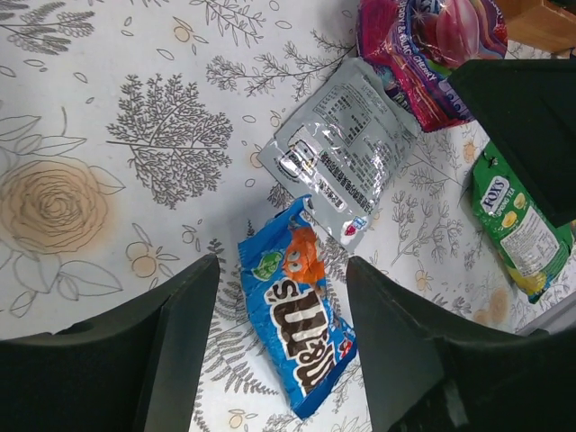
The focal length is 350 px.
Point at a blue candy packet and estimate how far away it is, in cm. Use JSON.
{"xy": [309, 342], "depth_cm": 18.2}
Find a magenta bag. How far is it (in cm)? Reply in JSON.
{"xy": [415, 40], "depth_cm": 23.4}
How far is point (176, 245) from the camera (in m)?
0.171
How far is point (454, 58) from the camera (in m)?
0.239
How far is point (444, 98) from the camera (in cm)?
23.0
